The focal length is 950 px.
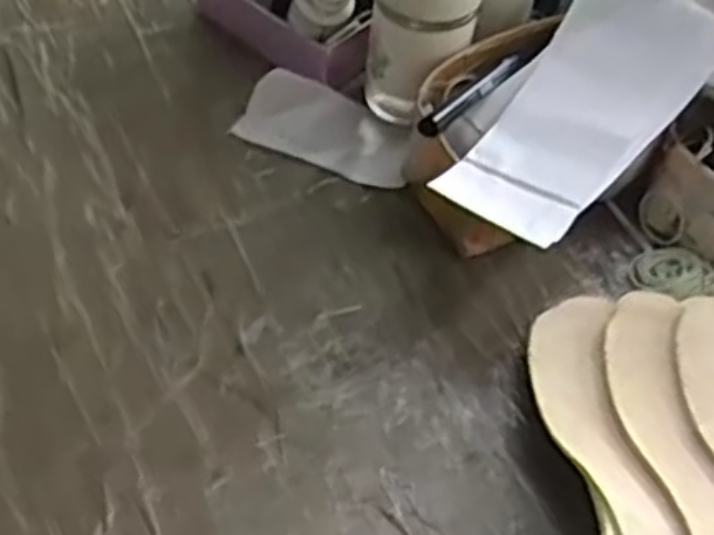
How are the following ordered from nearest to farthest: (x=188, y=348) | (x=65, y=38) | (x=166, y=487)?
(x=166, y=487) → (x=188, y=348) → (x=65, y=38)

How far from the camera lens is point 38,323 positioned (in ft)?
2.195

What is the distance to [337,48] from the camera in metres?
0.802

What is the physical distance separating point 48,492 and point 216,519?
10.9 cm

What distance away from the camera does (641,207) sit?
76.8cm

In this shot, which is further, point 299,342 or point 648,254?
point 648,254

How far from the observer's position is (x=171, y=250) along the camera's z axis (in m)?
0.713

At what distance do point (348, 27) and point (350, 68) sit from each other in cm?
3.9

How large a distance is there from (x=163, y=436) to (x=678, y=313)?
360 millimetres

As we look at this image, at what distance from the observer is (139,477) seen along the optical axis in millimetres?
610

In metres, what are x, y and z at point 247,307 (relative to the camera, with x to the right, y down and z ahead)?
(-0.081, 0.029, 0.693)

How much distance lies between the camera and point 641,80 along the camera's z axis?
0.713 metres

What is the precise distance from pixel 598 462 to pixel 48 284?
40.1cm

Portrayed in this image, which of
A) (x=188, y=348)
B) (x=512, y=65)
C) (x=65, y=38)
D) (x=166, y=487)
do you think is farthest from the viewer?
(x=65, y=38)

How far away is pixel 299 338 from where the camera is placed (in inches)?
26.84

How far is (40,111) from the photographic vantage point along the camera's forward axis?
2.578 feet

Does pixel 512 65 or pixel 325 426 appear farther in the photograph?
pixel 512 65

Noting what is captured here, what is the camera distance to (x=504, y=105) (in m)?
0.724

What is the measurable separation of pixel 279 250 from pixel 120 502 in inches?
9.07

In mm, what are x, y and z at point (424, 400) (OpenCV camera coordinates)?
(46, 93, 673)

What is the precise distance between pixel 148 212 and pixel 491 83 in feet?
0.930

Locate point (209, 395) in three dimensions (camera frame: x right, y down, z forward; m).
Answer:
(-0.103, 0.088, 0.650)

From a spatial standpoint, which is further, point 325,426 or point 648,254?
point 648,254
